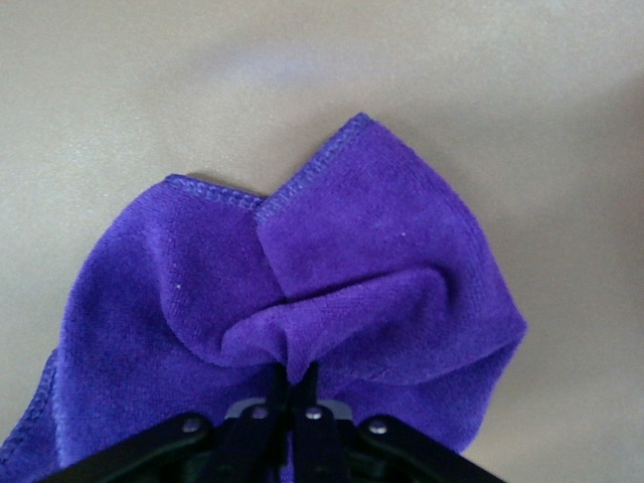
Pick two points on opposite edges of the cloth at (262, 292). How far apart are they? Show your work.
Physical size ≈ 15.9 cm
Endpoints: (66, 307), (501, 275)
Apparent size = √((501 - 66)² + (307 - 275)²) = 436 px
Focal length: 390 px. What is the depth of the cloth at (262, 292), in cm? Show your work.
Distance from the camera = focal length · physical size / apparent size = 390 · 15.9 / 436 = 14.2 cm
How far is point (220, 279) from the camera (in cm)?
14.5
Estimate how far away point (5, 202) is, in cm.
15.3
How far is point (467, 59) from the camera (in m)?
0.140
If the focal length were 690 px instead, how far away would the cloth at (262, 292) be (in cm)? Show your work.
Distance from the camera = focal length · physical size / apparent size = 690 · 15.9 / 436 = 25.2 cm
